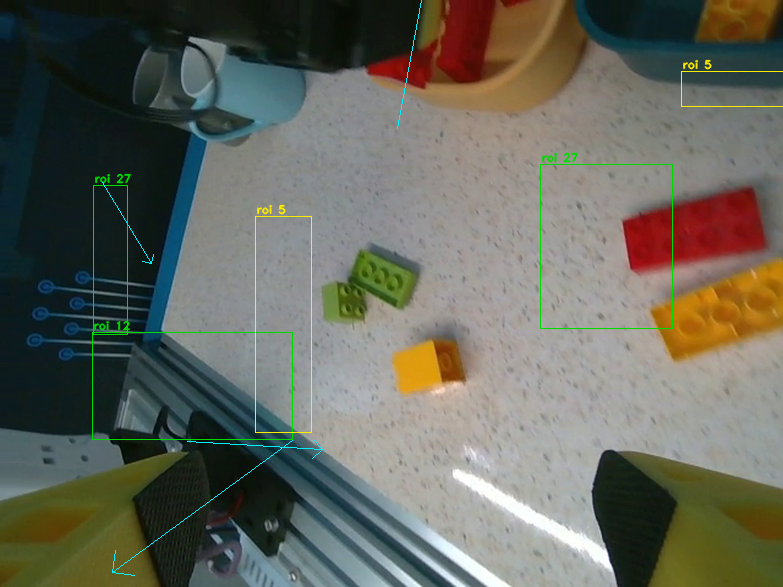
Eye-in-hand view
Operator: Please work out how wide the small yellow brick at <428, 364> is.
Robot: about 3.4 centimetres
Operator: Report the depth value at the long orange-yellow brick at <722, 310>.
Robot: about 24.1 centimetres
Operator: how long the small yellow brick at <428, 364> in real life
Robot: about 5.0 centimetres
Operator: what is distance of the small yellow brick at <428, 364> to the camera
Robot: about 33.9 centimetres
